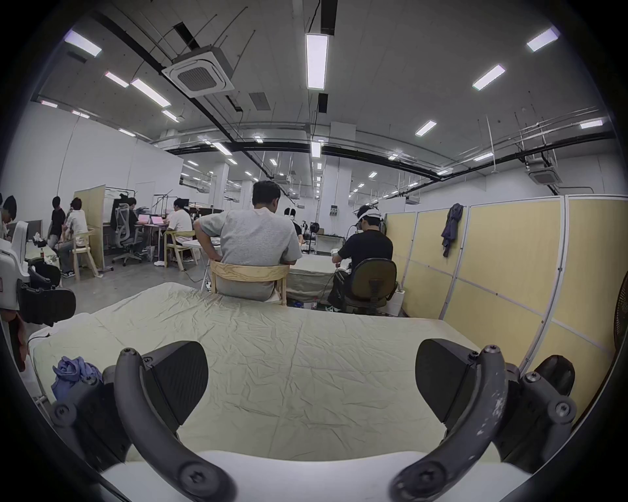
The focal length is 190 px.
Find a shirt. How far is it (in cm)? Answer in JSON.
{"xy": [367, 244], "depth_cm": 149.2}
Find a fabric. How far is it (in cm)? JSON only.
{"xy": [450, 232], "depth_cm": 144.5}
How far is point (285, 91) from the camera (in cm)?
435.3
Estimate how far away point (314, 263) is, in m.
2.516
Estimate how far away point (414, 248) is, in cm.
222.3
